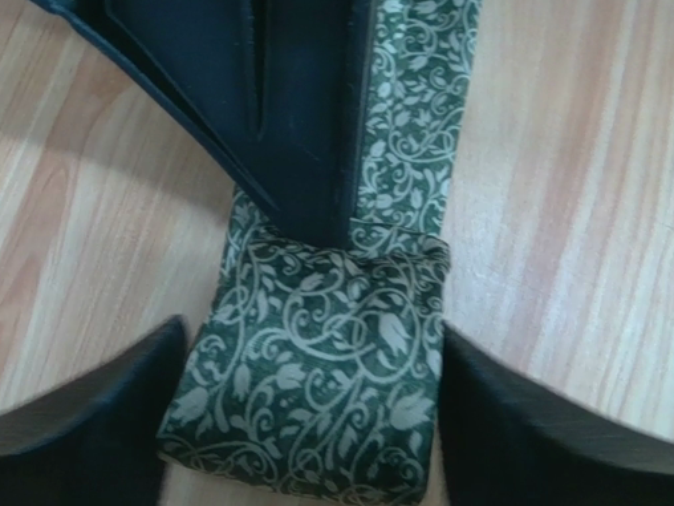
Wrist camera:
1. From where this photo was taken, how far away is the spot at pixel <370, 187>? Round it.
16 centimetres
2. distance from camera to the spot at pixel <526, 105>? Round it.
17 centimetres
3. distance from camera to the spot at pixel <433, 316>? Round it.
12 centimetres
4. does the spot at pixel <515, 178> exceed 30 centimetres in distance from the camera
no
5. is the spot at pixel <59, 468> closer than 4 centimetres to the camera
no
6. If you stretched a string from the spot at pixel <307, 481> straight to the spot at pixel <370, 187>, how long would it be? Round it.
8 centimetres
